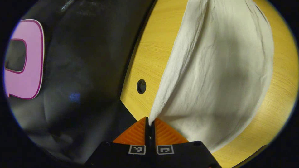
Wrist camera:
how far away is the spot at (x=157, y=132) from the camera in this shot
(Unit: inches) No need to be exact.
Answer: 4 in.
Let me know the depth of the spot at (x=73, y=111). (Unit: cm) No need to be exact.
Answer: 29 cm.
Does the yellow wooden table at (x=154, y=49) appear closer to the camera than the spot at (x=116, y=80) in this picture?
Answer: Yep.
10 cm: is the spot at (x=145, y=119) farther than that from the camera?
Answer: Yep.
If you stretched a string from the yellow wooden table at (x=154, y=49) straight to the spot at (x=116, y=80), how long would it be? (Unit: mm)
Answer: 220 mm.
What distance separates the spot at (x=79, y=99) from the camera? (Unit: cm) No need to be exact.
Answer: 31 cm.
